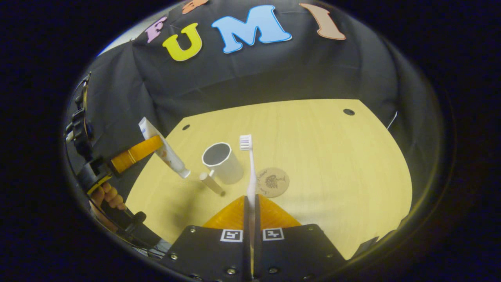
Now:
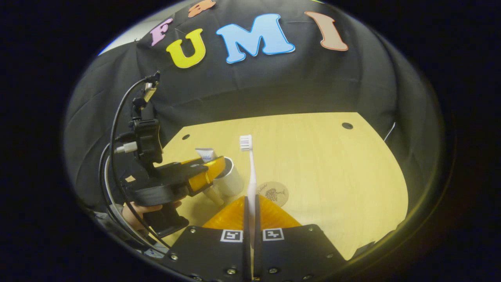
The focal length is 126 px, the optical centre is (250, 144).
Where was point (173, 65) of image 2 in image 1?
[170, 59]
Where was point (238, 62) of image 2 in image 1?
[236, 52]
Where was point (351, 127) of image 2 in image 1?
[353, 113]
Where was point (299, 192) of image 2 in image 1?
[300, 179]
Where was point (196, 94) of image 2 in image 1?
[195, 85]
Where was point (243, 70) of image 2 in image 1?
[240, 59]
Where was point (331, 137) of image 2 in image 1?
[333, 123]
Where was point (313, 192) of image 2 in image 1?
[314, 179]
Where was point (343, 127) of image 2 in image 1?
[344, 114]
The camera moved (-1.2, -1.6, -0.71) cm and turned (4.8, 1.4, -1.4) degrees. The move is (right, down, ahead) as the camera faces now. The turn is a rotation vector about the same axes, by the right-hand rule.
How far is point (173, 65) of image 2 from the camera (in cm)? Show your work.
In image 1: (170, 59)
Lens distortion: too large to triangulate
Depth ≈ 52.6 cm
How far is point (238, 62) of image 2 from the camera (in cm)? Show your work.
In image 1: (236, 52)
Lens distortion: too large to triangulate
Depth ≈ 48.5 cm
